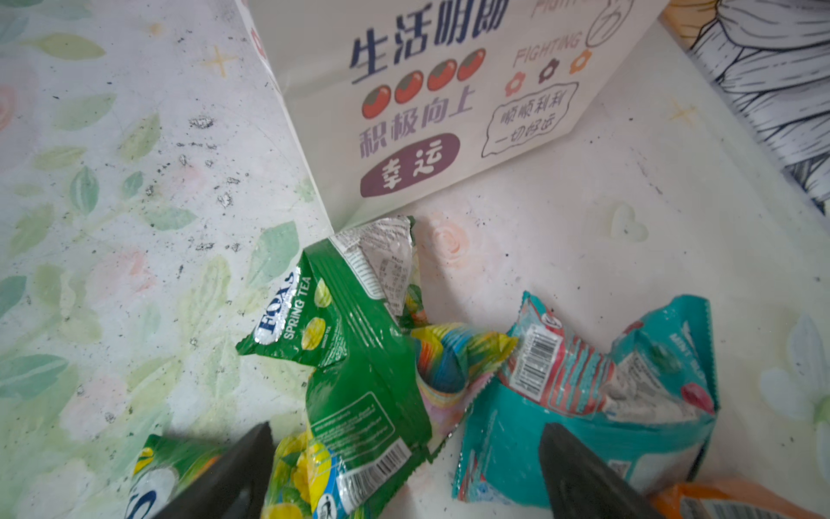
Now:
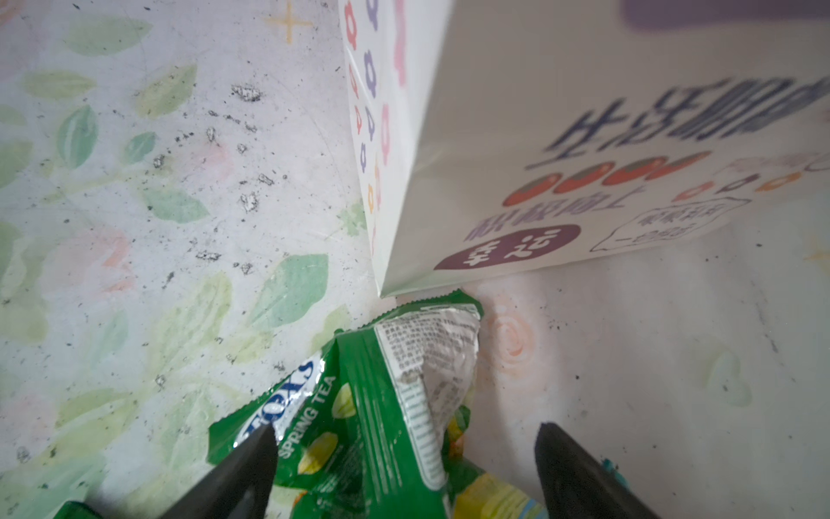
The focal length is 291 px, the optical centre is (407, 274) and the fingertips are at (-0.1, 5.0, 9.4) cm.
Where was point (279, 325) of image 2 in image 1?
[271, 279]
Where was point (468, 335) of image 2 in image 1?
[401, 232]
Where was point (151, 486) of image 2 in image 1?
[207, 414]
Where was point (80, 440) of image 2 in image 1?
[147, 397]
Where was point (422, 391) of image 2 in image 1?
[364, 258]
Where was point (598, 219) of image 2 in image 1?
[462, 124]
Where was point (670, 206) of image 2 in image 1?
[511, 101]
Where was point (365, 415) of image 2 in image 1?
[335, 292]
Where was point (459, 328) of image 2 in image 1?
[391, 227]
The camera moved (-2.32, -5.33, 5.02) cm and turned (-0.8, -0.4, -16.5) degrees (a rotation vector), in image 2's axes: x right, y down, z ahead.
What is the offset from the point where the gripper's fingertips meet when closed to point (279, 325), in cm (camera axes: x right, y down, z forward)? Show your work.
Same point in image 1: (271, 279)
Lens distortion: small
Without the rotation = (271, 279) rotated by (0.8, 0.4, 16.5) degrees = (278, 237)
Disparity in y = 237 - 325 = -88 px
Pixels from centre = 237 - 274 = -37 px
Depth = (focal length × move down - pixels from centre × move ahead) / disparity = (291 × (-5.33) - (-37) × 5.02) / (-88) = (-1551.03 - (-185.74)) / (-88) = -1365.29 / (-88) = 15.5 cm
Right of the camera ≈ -6.8 cm
Down from the camera ≈ 2.5 cm
From the fingertips = (right, down, depth) - fingertips = (-6.8, 2.5, 15.5) - (-0.1, 5.0, 9.4) = (-6.7, -2.5, 6.1) cm
Is that point where the fingertips would close? no
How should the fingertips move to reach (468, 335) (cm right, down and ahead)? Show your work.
Same point in image 1: (401, 232)
Lens distortion: small
Without the rotation = (401, 232) rotated by (0.8, 0.4, 16.5) degrees = (416, 228)
Disparity in y = 228 - 335 = -107 px
Pixels from centre = 228 - 274 = -46 px
Depth = (focal length × move down - pixels from centre × move ahead) / disparity = (291 × (-5.33) - (-46) × 5.02) / (-107) = (-1551.03 - (-230.92)) / (-107) = -1320.11 / (-107) = 12.3 cm
Right of the camera ≈ 2.6 cm
Down from the camera ≈ 2.4 cm
From the fingertips = (right, down, depth) - fingertips = (2.6, 2.4, 12.3) - (-0.1, 5.0, 9.4) = (2.7, -2.6, 2.9) cm
Is that point where the fingertips would close? no
